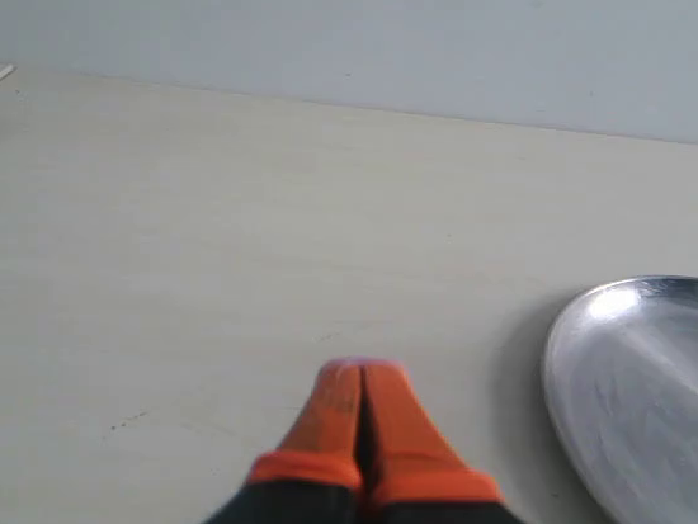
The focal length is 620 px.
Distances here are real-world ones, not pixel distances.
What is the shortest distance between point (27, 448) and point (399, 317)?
21.3cm

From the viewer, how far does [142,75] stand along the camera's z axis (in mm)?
662

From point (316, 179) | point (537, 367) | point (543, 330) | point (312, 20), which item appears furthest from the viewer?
point (312, 20)

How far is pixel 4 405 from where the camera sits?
0.322 meters

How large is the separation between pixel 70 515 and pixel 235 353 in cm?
11.6

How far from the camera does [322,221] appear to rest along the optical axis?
1.581 ft

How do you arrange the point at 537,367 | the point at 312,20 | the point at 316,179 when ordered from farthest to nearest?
the point at 312,20, the point at 316,179, the point at 537,367

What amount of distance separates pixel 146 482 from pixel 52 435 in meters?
0.055

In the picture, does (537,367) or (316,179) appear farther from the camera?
(316,179)

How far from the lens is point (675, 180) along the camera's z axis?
1.933 ft

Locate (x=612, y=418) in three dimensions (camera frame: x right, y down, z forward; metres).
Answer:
(0.145, 0.086, 0.346)

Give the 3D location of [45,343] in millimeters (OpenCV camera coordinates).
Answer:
(-170, 45, 358)

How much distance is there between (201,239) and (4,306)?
128 millimetres

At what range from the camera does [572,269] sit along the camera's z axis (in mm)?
458

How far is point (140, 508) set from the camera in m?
0.284

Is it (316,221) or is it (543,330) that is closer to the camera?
(543,330)

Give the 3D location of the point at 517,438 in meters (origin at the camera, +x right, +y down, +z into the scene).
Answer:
(0.088, 0.093, 0.331)

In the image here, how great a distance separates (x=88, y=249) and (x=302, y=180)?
180 mm

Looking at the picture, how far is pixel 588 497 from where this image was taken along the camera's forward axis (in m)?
0.306

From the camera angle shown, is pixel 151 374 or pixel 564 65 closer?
pixel 151 374

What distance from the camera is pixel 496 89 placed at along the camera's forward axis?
2.114 feet

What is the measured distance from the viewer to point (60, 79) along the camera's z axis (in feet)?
2.125

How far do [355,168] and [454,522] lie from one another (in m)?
0.499
